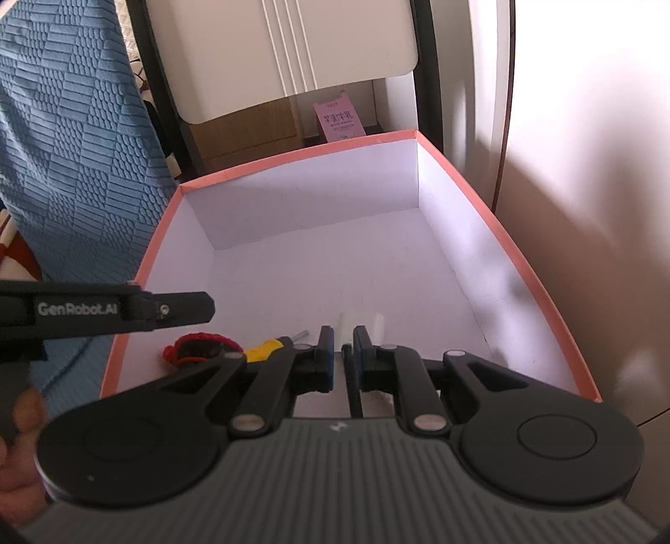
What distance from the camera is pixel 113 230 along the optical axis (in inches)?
15.08

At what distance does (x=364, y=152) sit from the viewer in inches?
13.96

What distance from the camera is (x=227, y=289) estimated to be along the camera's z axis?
368 mm

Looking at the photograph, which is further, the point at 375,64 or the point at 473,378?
the point at 375,64

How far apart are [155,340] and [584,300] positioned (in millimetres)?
430

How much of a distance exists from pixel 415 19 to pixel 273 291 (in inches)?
14.61

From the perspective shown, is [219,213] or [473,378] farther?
[219,213]

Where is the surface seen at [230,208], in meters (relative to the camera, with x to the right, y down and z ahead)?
(-0.136, -0.063, 0.376)

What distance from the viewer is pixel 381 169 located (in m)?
0.37

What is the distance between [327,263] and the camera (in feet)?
1.23

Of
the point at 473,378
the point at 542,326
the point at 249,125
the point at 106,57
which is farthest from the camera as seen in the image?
the point at 249,125

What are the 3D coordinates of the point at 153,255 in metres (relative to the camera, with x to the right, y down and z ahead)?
(-0.180, -0.003, 0.265)

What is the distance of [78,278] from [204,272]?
0.948ft

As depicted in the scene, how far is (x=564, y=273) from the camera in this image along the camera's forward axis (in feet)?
0.94

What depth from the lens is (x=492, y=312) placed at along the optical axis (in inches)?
9.63

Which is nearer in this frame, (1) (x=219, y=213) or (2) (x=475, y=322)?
(2) (x=475, y=322)

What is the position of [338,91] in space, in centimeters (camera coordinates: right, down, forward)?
(0.2, -74.0, 124.7)

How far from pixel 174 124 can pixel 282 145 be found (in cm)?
71.3

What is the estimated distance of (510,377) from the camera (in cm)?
6.8

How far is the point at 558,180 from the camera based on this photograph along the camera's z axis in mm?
264

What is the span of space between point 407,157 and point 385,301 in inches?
7.05

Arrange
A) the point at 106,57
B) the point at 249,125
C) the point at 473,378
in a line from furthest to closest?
the point at 249,125
the point at 106,57
the point at 473,378

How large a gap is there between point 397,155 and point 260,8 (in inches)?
9.51
